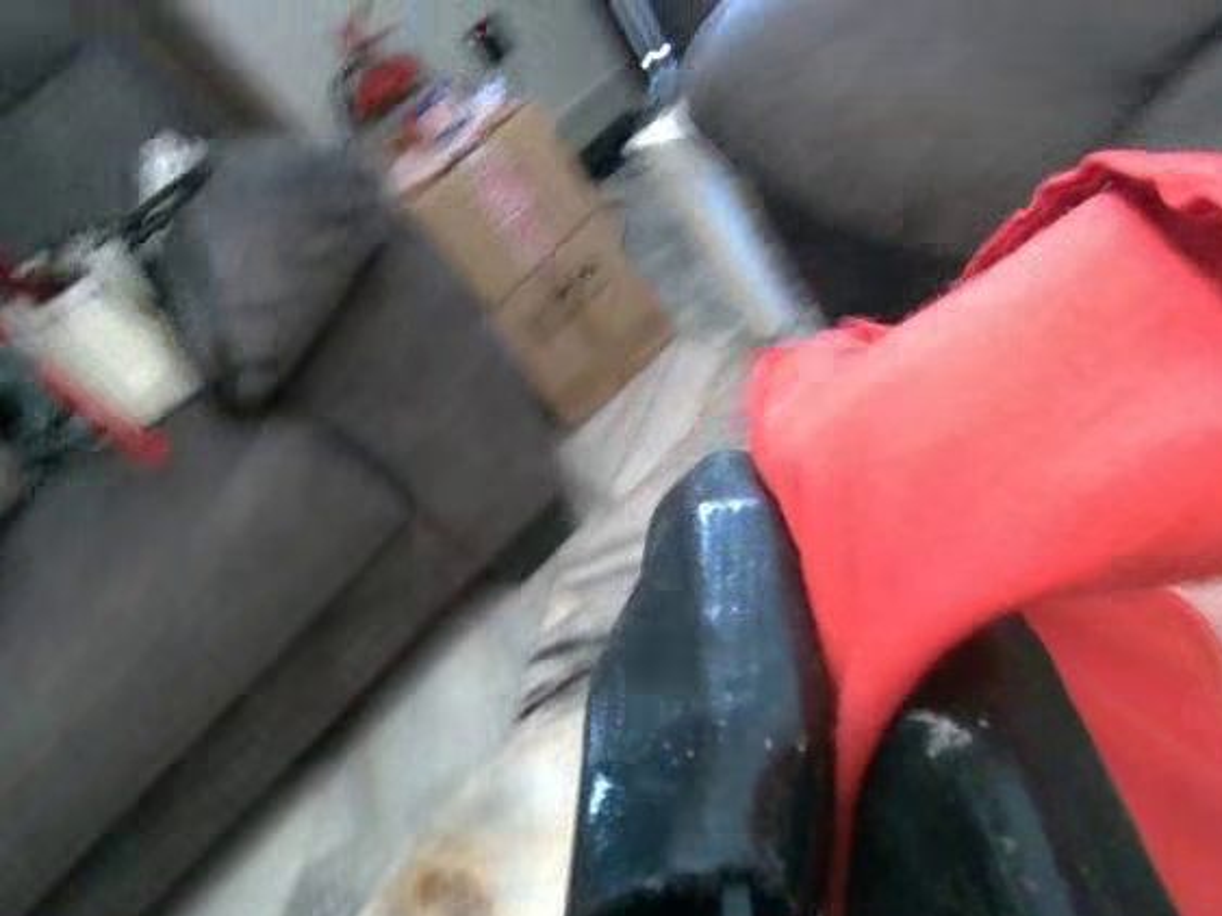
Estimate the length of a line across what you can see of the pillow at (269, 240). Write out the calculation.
Real size ≈ 24.8 cm
Opposite edges: (192, 355), (330, 152)
Size in the image = √((330 - 192)² + (355 - 152)²) = 245 px
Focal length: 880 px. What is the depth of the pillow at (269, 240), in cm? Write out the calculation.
Distance = focal length × real size / size in the image = 880 × 24.8 / 245 = 89.1 cm
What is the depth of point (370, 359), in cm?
94.6
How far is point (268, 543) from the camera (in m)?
0.918
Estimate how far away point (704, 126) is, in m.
0.604
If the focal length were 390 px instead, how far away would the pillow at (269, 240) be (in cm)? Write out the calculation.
Distance = focal length × real size / size in the image = 390 × 24.8 / 245 = 39.5 cm
